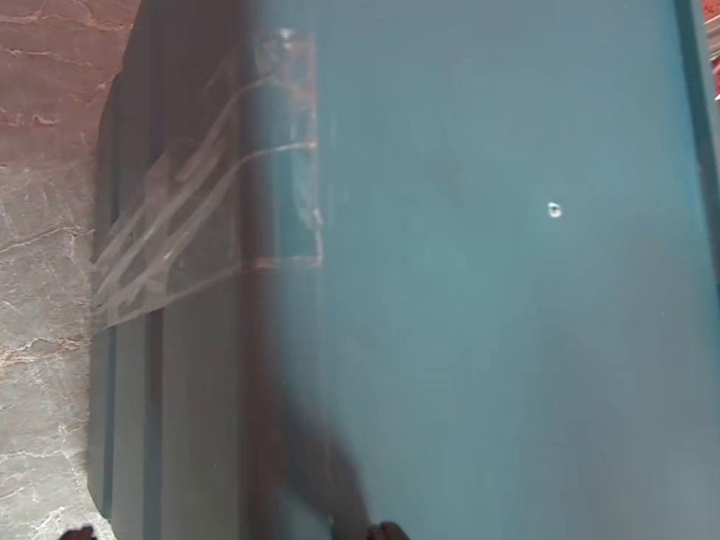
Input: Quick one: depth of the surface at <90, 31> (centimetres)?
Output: About 29.0 centimeters
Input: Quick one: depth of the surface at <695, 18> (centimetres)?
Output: About 21.4 centimeters
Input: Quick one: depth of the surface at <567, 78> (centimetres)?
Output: About 17.0 centimeters
